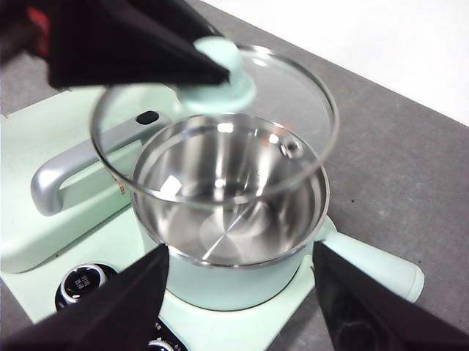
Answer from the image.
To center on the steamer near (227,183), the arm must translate left.
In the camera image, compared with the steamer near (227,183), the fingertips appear lower.
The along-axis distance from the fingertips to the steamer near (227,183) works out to 0.19 metres.
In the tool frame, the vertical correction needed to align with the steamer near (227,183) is 0.05 metres down.
